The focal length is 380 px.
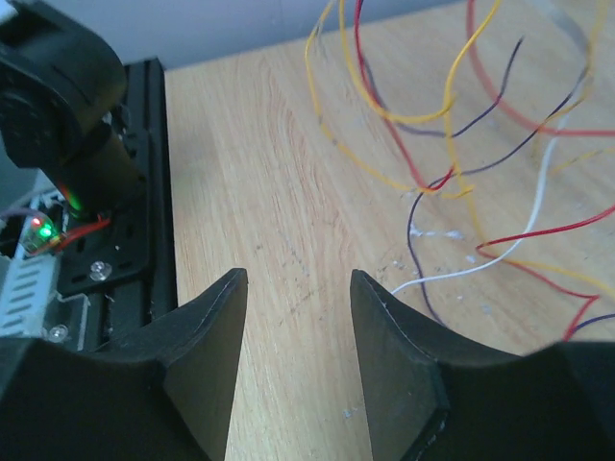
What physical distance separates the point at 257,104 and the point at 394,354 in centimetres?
40.9

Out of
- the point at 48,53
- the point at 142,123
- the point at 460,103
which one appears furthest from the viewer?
the point at 142,123

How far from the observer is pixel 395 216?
0.986 ft

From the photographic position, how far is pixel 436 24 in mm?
524

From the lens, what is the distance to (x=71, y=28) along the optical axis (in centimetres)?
24.3

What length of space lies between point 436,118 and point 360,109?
80 millimetres

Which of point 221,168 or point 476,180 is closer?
point 476,180

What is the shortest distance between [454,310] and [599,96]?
0.300 m

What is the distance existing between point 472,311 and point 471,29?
0.431m

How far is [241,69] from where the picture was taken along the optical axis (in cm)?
50.5

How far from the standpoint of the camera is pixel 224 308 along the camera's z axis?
0.337 feet

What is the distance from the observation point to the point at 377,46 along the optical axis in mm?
502

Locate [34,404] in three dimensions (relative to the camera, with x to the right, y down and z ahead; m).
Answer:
(-0.027, 0.017, 0.036)

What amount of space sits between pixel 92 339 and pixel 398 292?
21.0cm

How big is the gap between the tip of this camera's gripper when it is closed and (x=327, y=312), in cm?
11.0

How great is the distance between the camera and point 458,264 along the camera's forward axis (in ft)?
0.867

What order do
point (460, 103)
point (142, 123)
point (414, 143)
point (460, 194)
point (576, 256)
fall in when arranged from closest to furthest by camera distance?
point (576, 256)
point (460, 194)
point (414, 143)
point (460, 103)
point (142, 123)

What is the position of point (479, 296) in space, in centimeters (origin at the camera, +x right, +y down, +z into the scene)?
(11.1, 4.2, 24.6)

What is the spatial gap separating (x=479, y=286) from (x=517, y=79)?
0.283 meters

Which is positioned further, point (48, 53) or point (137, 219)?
point (137, 219)

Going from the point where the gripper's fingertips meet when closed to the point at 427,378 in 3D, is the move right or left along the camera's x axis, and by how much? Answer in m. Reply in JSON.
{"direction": "right", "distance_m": 0.024}

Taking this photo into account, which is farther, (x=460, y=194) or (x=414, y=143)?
(x=414, y=143)

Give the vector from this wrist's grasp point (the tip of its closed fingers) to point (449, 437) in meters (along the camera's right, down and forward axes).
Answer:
(0.028, 0.014, -0.090)

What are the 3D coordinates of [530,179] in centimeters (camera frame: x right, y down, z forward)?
(18.3, -4.4, 31.0)

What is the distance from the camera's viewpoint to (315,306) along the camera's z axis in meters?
0.256

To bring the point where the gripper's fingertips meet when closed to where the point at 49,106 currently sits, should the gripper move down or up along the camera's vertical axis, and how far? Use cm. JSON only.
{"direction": "up", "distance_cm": 9.7}

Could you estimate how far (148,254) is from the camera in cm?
29.0
